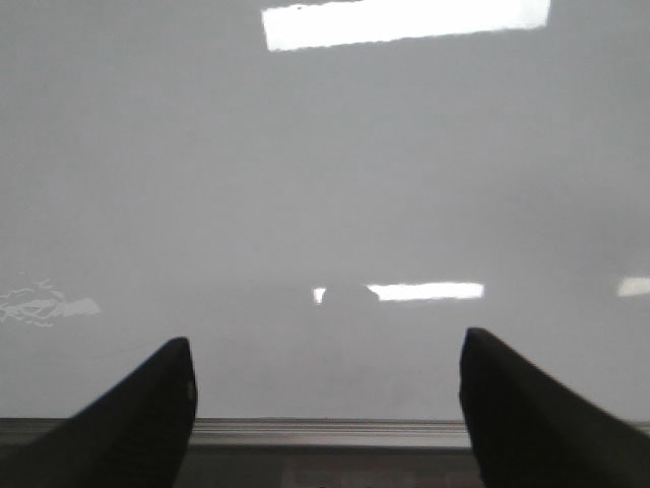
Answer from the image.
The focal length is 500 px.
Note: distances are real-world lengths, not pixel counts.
The distance separating the point at x=122, y=303 and the point at x=405, y=234 is roughly 20.9 centimetres.
The distance between the lens and the point at x=208, y=309 is 35.5 centimetres.
The distance from the camera to the point at x=405, y=234 is 35.2 centimetres.
